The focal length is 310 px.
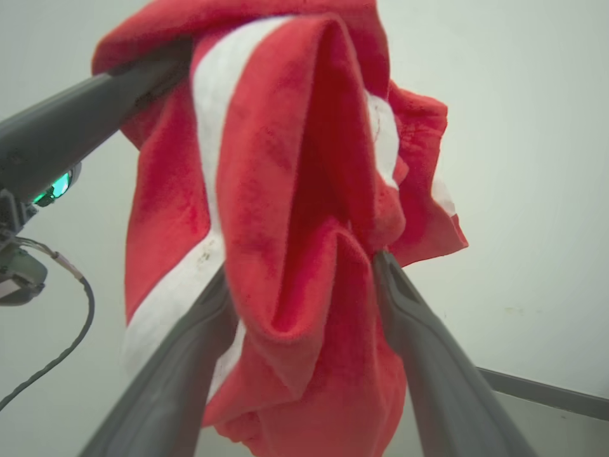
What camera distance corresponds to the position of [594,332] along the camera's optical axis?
1.566 feet

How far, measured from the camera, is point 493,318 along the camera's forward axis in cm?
58.2

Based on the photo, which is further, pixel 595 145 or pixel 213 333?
pixel 595 145

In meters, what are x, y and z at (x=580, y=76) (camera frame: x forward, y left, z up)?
(0.408, -0.375, 0.208)

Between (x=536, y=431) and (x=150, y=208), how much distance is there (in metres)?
0.760

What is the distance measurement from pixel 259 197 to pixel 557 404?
0.771 m

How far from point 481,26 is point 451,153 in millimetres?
187

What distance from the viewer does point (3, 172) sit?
107mm

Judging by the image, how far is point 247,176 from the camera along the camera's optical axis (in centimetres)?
7.9

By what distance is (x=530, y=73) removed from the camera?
443mm

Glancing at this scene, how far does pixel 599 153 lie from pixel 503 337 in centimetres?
36.2

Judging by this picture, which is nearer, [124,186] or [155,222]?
[155,222]

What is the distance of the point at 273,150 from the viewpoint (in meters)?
0.082

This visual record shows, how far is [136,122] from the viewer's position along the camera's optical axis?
0.434 ft

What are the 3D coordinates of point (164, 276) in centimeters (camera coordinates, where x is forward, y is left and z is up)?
(11.4, 5.0, -1.7)

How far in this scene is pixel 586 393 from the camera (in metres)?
0.509

